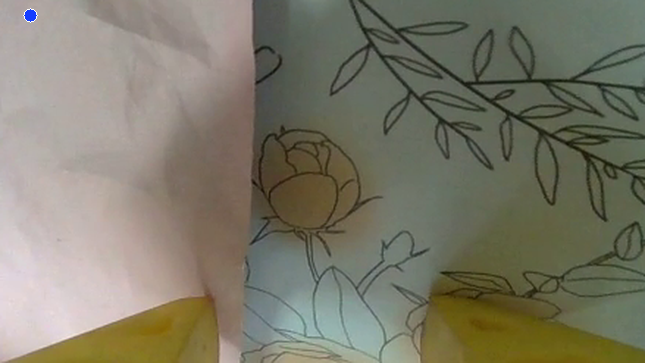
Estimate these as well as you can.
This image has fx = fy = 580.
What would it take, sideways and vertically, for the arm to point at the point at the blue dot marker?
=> 43 millimetres to the left, 48 millimetres up
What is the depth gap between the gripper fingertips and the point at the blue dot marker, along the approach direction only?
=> 13 millimetres
